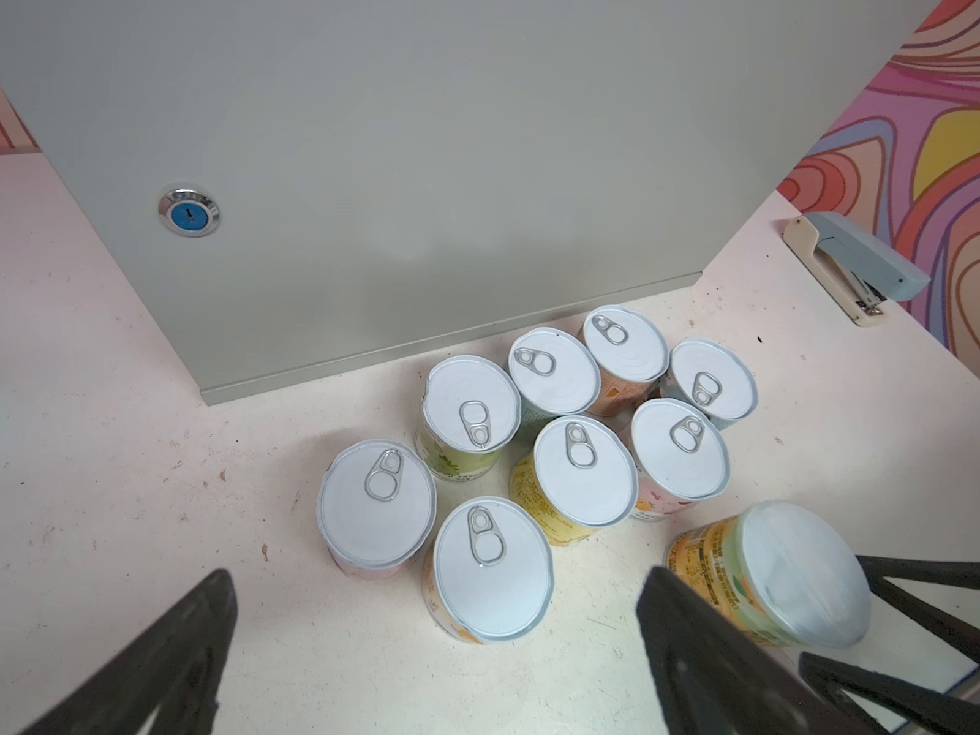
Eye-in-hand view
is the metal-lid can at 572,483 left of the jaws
nope
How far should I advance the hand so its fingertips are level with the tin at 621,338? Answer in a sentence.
The along-axis distance from the fingertips to the tin at 621,338 works out to 260 millimetres.
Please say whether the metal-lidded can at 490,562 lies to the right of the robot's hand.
yep
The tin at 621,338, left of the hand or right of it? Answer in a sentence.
Relative to the end effector, the tin at 621,338 falls on the right.
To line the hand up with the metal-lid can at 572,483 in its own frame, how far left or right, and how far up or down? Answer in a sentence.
The alignment correction needed for the metal-lid can at 572,483 in gripper coordinates is 96 millimetres right and 108 millimetres down.
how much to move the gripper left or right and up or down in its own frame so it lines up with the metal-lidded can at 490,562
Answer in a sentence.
In the gripper's frame, pointing the fingers straight at the metal-lidded can at 490,562 calls for a shift of 35 millimetres right and 124 millimetres down.
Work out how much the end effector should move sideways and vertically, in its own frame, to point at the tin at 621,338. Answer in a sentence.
To line the gripper up with the tin at 621,338 in its own frame, it should move 164 millimetres right and 54 millimetres down.
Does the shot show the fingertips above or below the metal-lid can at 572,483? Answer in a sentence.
The fingertips appear below the metal-lid can at 572,483 in the shot.
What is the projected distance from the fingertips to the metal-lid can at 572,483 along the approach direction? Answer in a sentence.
Depth-wise, along the approach, the metal-lid can at 572,483 lies in front of the fingers by 153 millimetres.
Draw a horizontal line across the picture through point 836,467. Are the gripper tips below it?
Yep.
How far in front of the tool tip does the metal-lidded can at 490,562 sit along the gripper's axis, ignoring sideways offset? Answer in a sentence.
To be level with the metal-lidded can at 490,562, the gripper must still advance 108 millimetres.
